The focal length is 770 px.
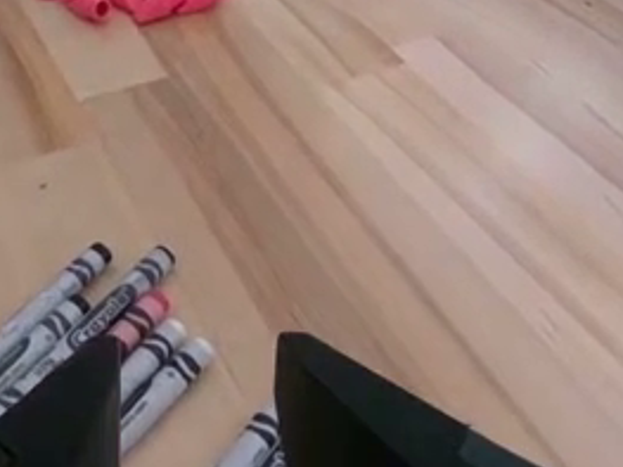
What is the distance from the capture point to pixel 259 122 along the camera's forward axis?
30.6cm

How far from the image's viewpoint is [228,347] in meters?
0.231

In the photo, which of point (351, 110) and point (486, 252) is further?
point (351, 110)

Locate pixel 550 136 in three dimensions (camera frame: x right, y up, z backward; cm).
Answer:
(8.8, 3.7, -32.1)

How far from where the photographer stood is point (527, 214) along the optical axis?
0.288 m

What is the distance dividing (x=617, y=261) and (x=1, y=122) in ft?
0.738

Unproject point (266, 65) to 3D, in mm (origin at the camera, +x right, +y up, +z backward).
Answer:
(-20, 72, -332)

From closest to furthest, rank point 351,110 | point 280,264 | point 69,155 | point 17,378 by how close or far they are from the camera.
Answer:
1. point 17,378
2. point 280,264
3. point 69,155
4. point 351,110

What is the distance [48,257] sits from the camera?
24.4cm

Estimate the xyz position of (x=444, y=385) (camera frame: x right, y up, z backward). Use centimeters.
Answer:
(3.6, -4.3, -23.4)

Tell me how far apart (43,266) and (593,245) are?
0.182 meters

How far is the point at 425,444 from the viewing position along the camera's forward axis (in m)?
0.076

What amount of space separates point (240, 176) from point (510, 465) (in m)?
0.218

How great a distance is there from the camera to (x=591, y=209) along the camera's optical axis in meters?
0.295

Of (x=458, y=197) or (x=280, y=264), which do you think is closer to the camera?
(x=280, y=264)

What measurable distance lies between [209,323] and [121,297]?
28 millimetres

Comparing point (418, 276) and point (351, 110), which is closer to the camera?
point (418, 276)

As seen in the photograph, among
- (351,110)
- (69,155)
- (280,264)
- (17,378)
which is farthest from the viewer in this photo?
(351,110)

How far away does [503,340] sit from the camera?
0.249 metres

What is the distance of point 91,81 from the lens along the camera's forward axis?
0.311m

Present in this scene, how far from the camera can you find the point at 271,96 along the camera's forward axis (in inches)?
12.51

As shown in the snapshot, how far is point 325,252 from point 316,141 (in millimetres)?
57

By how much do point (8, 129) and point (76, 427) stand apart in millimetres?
241
